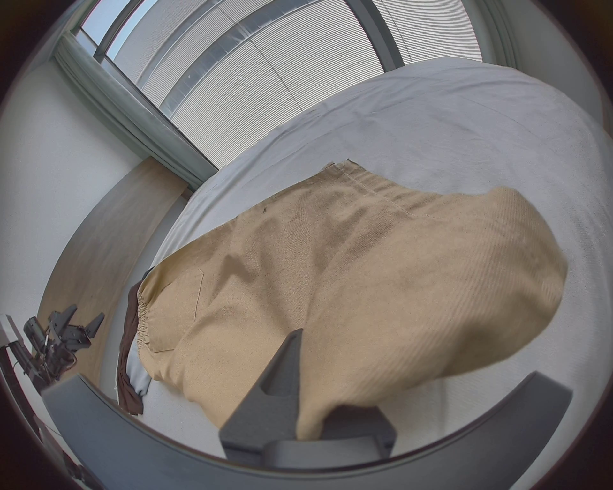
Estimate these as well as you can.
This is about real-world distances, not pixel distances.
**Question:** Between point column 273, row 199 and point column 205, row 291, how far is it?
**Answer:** 0.143 meters

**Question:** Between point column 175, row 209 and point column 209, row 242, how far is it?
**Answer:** 1.104 meters

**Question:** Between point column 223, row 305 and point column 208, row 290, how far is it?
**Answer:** 0.053 meters

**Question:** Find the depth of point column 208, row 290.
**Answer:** 0.176 meters

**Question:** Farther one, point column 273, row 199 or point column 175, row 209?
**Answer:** point column 175, row 209

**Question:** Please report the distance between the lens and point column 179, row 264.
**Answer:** 0.239 meters

